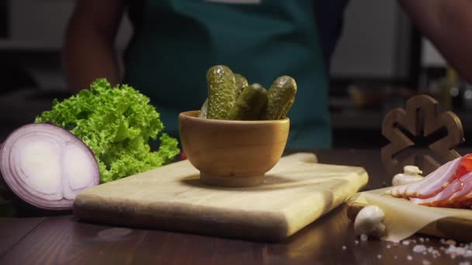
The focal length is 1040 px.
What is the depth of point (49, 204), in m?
1.14
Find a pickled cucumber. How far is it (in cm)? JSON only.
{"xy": [220, 91], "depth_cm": 120.1}
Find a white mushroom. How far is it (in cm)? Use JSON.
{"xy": [369, 221], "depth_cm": 105.1}
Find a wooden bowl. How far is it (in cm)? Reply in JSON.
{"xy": [232, 148], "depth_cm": 115.7}
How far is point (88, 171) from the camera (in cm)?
120.0
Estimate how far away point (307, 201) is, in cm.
111.1
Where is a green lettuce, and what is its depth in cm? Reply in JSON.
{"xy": [114, 128], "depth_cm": 127.6}
